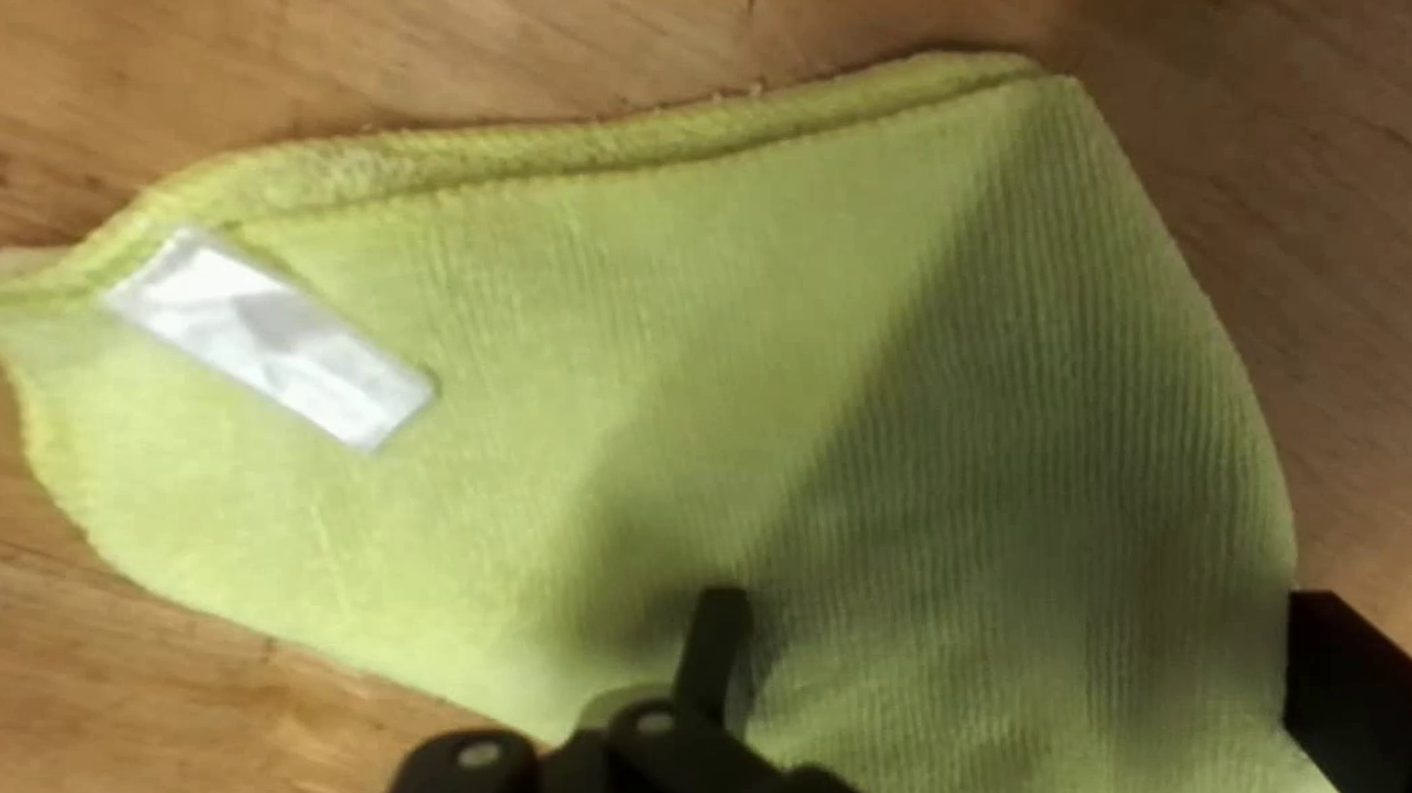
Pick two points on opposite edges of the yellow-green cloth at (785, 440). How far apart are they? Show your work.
Real size: about 19.0 cm
Edges: (20, 402), (1276, 465)
Apparent size = sqrt((1276 - 20)^2 + (465 - 402)^2) = 1258 px
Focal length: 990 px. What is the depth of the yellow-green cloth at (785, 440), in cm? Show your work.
Depth = focal length * real size / apparent size = 990 * 19.0 / 1258 = 15.0 cm
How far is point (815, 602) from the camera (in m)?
0.157
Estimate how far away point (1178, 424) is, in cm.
14.5
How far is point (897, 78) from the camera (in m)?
0.138
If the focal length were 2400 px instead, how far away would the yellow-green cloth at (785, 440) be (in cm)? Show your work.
Depth = focal length * real size / apparent size = 2400 * 19.0 / 1258 = 36.2 cm
